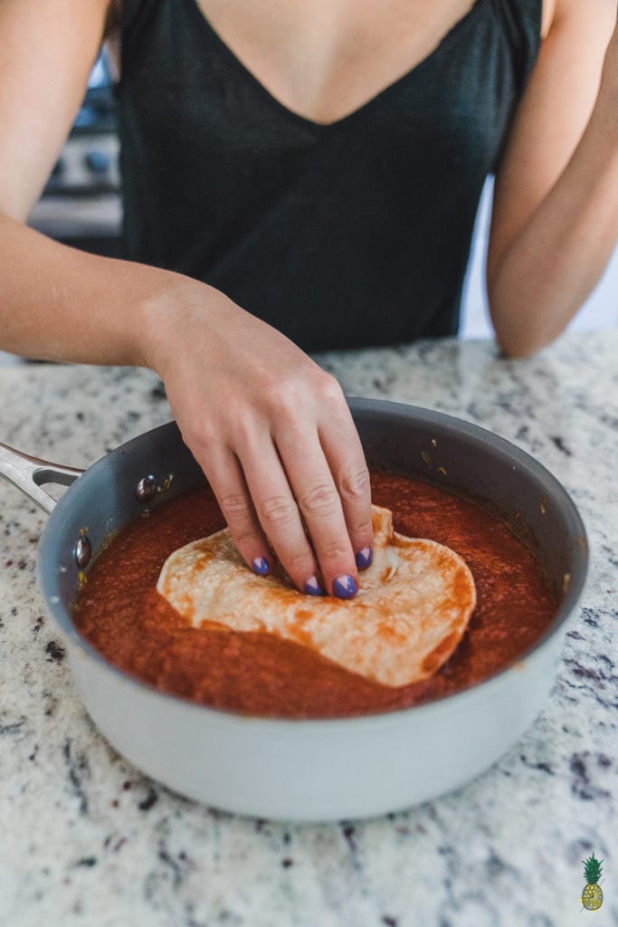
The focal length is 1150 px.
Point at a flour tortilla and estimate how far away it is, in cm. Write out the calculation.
Pixel: (335, 627)
Edge pixels: (156, 586), (468, 616)
Size in pixels = sqrt((468 - 156)^2 + (616 - 586)^2) = 313 px
Real size ≈ 15.5 cm
Distance from the camera = focal length * real size / size in pixels = 1150 * 15.5 / 313 = 56.9 cm
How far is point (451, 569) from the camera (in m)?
0.599
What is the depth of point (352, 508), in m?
0.588
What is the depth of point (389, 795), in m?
0.488
